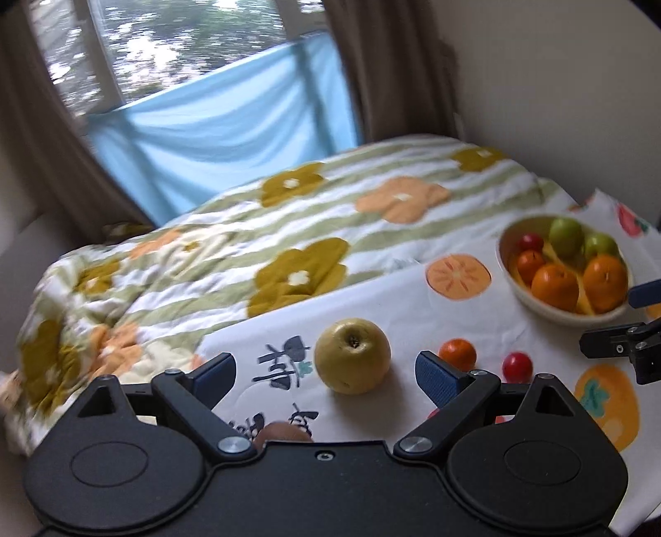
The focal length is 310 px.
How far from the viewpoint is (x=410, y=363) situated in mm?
297

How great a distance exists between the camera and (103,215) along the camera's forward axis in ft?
4.34

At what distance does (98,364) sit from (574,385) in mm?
1032

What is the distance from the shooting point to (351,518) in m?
0.04

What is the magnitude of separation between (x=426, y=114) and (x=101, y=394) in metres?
1.66

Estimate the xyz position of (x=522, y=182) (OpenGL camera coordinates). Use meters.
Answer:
(0.596, 0.317, -0.753)

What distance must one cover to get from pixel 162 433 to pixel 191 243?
1.05 metres

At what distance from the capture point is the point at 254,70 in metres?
1.19

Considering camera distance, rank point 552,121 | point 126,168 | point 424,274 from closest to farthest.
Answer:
point 424,274 < point 552,121 < point 126,168

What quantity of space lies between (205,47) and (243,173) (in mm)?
716

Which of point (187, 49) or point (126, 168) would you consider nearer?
point (187, 49)

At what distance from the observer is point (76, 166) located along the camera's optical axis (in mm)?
1068

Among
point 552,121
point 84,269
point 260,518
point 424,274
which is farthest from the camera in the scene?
point 84,269

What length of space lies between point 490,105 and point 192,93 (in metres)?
1.37

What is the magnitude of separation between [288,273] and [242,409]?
19.44 inches

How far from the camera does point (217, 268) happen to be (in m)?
0.88

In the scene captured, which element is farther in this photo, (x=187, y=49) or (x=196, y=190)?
(x=196, y=190)

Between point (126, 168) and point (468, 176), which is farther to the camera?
point (126, 168)

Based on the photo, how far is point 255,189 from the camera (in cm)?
119.4

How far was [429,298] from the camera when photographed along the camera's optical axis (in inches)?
13.89

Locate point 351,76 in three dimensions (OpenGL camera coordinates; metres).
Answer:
(0.127, 1.008, -1.219)

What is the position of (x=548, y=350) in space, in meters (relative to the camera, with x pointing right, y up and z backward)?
(0.231, -0.065, -0.254)

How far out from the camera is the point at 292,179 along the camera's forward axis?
1.16 m
